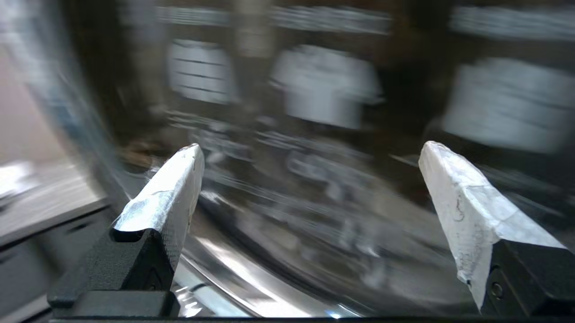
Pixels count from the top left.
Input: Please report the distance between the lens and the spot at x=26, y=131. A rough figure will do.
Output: 52 in, roughly.
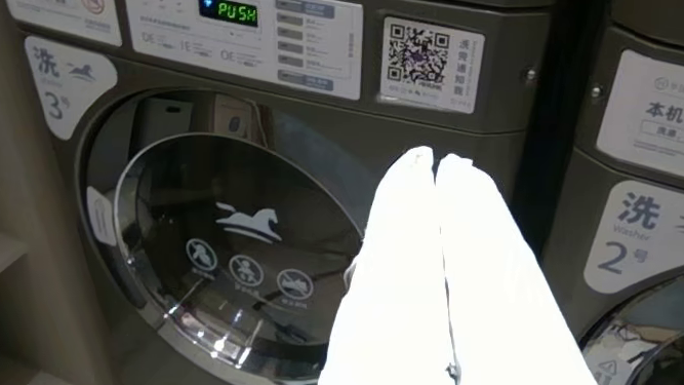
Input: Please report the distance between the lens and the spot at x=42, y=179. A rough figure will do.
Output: 41 in, roughly.
